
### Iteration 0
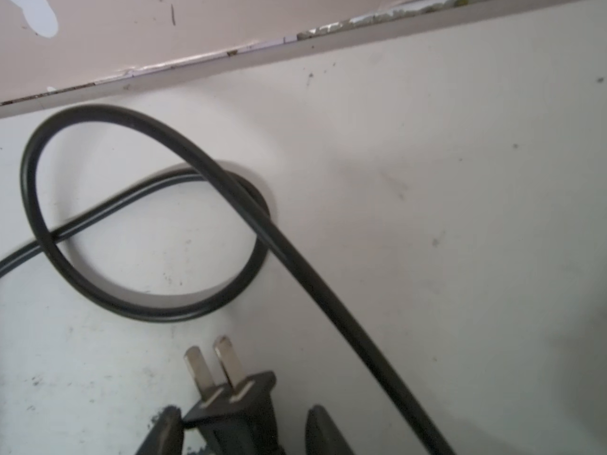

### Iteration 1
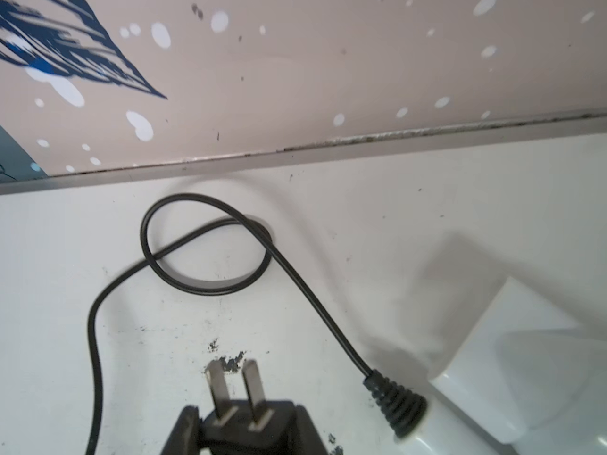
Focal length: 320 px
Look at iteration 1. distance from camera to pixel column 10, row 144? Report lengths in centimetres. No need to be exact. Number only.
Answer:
24
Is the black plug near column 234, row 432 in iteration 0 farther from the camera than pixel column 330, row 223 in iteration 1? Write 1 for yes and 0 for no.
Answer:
0
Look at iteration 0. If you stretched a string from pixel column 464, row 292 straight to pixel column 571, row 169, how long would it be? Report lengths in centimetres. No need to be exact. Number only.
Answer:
5
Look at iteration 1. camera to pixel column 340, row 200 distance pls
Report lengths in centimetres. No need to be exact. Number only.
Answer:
25
